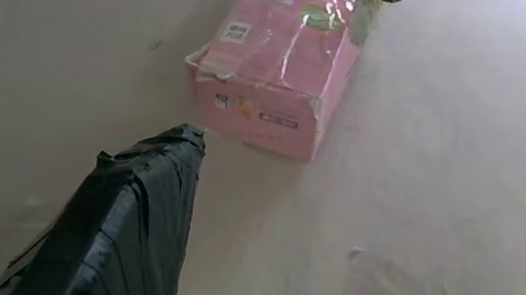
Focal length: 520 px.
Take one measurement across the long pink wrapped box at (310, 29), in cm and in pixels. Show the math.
Physical size ≈ 6.4 cm
Opposite edges: (240, 0), (359, 49)
Size in the image = √((359 − 240)² + (49 − 0)²) = 129 px
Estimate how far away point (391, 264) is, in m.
0.210
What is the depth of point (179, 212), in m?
0.089
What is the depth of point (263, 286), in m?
0.194
